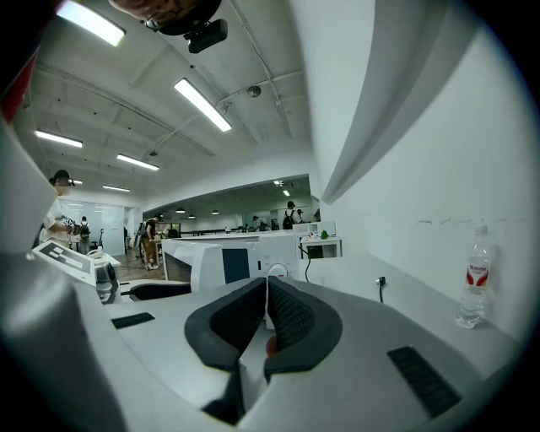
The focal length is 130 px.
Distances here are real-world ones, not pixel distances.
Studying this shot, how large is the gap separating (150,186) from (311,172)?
6.812 meters

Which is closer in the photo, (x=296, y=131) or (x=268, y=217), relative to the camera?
(x=296, y=131)

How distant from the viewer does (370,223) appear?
2.517 ft

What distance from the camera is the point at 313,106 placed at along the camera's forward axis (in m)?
1.277

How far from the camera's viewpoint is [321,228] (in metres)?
2.036

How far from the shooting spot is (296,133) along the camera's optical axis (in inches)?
101.94

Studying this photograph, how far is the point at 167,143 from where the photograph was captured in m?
2.683

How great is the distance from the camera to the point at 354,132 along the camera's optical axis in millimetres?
534

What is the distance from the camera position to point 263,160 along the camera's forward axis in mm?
2990

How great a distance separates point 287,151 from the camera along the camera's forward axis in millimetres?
2806

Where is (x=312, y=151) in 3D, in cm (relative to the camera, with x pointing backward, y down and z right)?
(-261.2, -140.4, 97.8)

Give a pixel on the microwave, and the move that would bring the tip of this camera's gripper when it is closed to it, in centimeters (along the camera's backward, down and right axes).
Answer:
(237,264), offset (-22.2, 8.4, -7.8)

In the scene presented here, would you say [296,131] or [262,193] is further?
[262,193]

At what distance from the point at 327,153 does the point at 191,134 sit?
10.141ft

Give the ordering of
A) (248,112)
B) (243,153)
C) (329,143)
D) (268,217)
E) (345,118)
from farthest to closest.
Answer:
(268,217) → (243,153) → (248,112) → (329,143) → (345,118)

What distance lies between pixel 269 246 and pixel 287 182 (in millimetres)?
4145

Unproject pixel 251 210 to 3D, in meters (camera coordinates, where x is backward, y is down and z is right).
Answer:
(-4.494, -0.129, -0.603)

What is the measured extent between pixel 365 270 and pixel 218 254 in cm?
73.9
